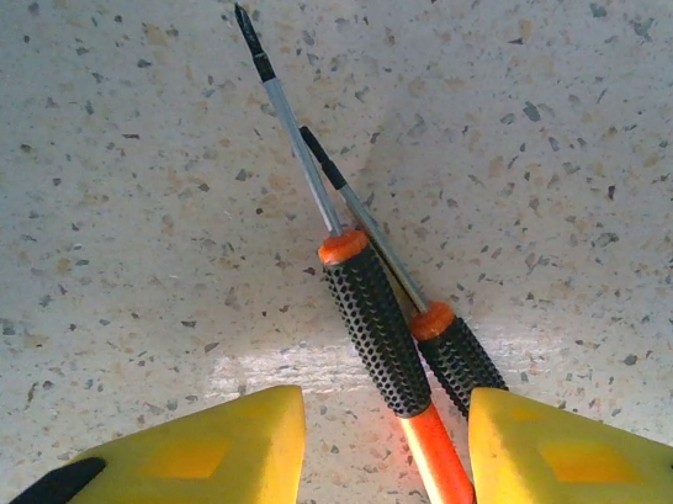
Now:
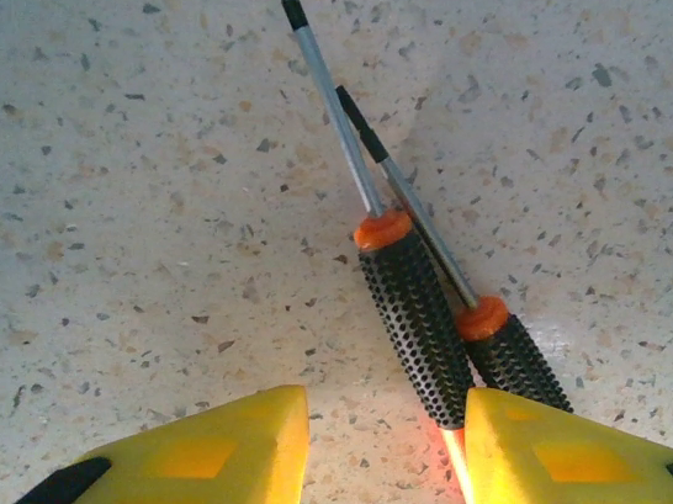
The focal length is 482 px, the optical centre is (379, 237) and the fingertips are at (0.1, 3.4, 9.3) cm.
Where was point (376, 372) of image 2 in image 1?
[342, 369]
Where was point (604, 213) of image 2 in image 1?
[539, 229]
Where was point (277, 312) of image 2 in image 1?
[255, 317]
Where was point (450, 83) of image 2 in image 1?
[400, 120]
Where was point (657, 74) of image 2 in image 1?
[580, 110]
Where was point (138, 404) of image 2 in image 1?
[136, 398]
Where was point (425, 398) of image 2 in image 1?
[383, 390]
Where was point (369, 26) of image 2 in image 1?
[328, 74]
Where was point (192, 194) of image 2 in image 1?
[181, 217]
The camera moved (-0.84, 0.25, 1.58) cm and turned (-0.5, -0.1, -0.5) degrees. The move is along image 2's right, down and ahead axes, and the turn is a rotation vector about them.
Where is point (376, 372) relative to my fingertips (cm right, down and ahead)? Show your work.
Same point in image 1: (342, 369)
Lens distortion: small
Without the rotation = (342, 369) rotated by (0.5, 0.1, 0.5) degrees = (342, 364)
Shift in x = 342 - 376 = -34 px
Pixels from centre = 342 - 379 = -37 px
Depth = (focal length × move right - pixels from centre × move ahead) / shift = (482 × (-0.84) - (-37) × 1.58) / (-34) = (-404.88 - (-58.46)) / (-34) = -346.42 / (-34) = 10.2 cm
Right of the camera = (x - centre x) × depth / focal length = (376 - 379) × 10.2 / 482 = -0.1 cm
Down from the camera = (y - centre y) × depth / focal length = (372 - 237) × 10.2 / 482 = 2.9 cm
From the fingertips = (right, down, depth) - fingertips = (-0.1, 2.9, 10.2) - (0.1, 3.4, 9.3) = (-0.2, -0.5, 0.9) cm
Between the fingers? maybe
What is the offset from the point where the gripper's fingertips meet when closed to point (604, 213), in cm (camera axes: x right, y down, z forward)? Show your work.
Same point in image 1: (539, 229)
Lens distortion: small
Without the rotation = (539, 229) rotated by (0.5, 0.1, 0.5) degrees = (540, 226)
Shift in x = 540 - 604 = -64 px
Pixels from centre = 540 - 379 = 161 px
Depth = (focal length × move right - pixels from centre × move ahead) / shift = (482 × (-0.84) - 161 × 1.58) / (-64) = (-404.88 - 254.38) / (-64) = -659.26 / (-64) = 10.3 cm
Right of the camera = (x - centre x) × depth / focal length = (604 - 379) × 10.3 / 482 = 4.8 cm
Down from the camera = (y - centre y) × depth / focal length = (213 - 237) × 10.3 / 482 = -0.5 cm
From the fingertips = (right, down, depth) - fingertips = (4.8, -0.5, 10.3) - (0.1, 3.4, 9.3) = (4.7, -3.9, 1.0) cm
Between the fingers? no
